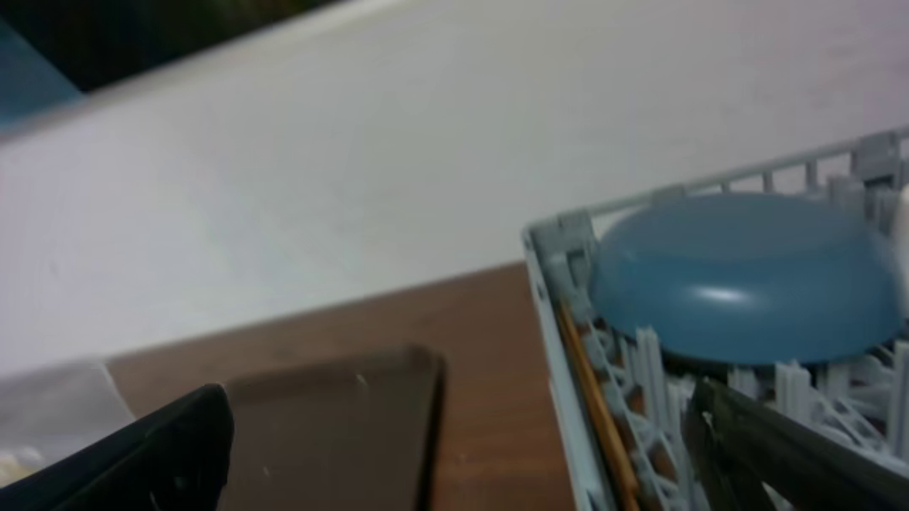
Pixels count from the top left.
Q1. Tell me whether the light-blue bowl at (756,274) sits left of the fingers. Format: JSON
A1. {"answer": false}

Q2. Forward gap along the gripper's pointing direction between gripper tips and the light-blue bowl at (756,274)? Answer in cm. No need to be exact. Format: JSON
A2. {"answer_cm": 17}

